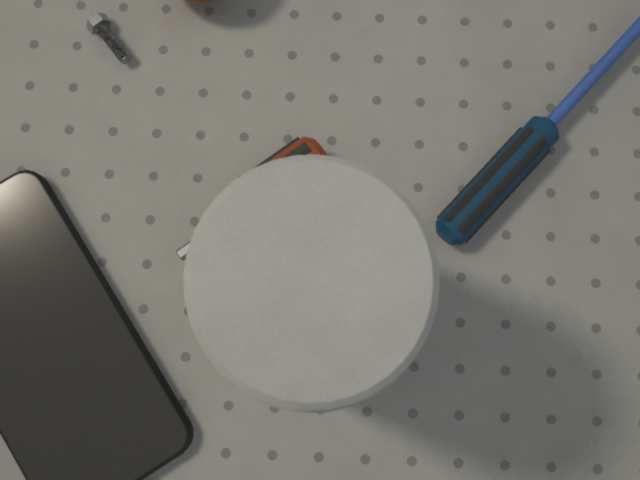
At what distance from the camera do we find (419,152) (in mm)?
315

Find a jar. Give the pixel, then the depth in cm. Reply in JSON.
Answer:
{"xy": [311, 283], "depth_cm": 16.8}

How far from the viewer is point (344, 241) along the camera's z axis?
17.0cm

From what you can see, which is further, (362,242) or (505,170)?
(505,170)

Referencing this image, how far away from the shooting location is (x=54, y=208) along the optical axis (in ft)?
0.990

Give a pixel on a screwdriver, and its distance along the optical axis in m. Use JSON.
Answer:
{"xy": [518, 157], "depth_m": 0.298}

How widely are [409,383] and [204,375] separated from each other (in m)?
0.091

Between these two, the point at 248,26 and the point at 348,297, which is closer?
the point at 348,297

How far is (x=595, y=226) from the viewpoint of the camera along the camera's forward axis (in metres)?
0.310

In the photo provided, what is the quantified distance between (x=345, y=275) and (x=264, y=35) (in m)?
0.189

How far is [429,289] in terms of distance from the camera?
0.168m

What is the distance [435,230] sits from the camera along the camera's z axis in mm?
310

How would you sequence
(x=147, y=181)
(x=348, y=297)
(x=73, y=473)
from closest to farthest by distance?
(x=348, y=297) < (x=73, y=473) < (x=147, y=181)

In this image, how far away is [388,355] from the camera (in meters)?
0.166

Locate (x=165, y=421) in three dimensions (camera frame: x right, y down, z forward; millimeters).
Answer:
(-66, 78, 290)

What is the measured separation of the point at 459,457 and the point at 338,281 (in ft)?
0.538

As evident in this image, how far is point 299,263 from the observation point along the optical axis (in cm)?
16.9

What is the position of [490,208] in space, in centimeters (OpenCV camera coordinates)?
(7.5, -1.4, 29.7)

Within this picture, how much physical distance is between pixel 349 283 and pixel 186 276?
41 millimetres
